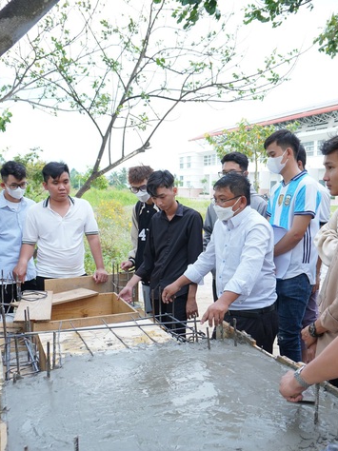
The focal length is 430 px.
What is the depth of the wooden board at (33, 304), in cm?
306.6
